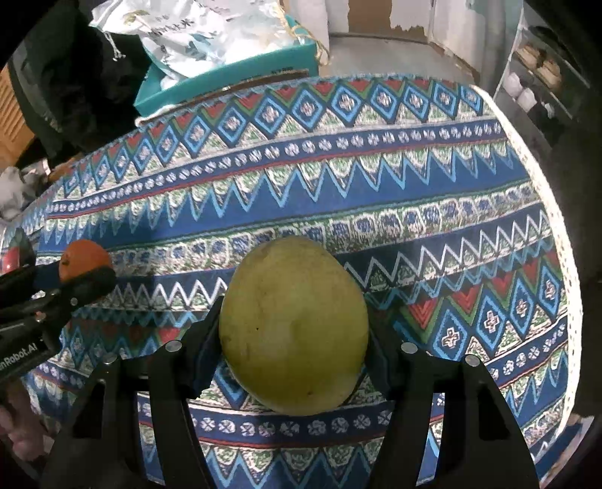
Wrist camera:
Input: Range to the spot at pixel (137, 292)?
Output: The spot at pixel (137, 292) is at a depth of 16 cm.
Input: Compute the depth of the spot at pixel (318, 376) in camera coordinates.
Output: In this image, the depth of the spot at pixel (318, 376) is roughly 8 cm.
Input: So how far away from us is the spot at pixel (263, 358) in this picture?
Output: From where the picture was taken, the spot at pixel (263, 358) is about 8 cm away.
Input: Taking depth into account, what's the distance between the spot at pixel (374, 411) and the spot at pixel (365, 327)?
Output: The estimated distance from the spot at pixel (365, 327) to the spot at pixel (374, 411) is 8 cm.
